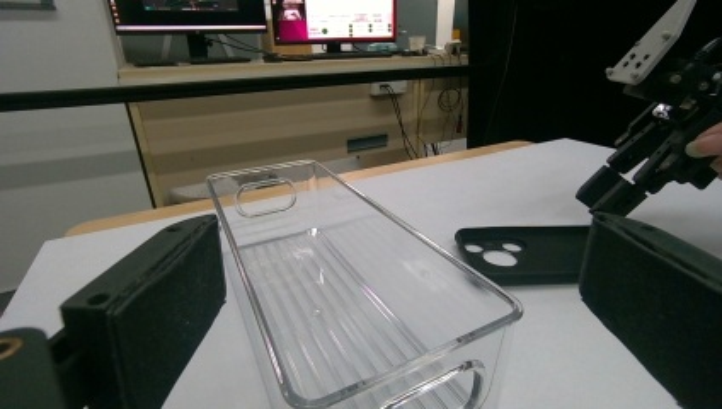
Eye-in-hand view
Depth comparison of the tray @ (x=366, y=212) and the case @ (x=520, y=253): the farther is the case.
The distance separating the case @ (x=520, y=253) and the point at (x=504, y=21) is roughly 133.5 centimeters.
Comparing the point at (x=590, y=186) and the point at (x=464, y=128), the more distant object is the point at (x=464, y=128).
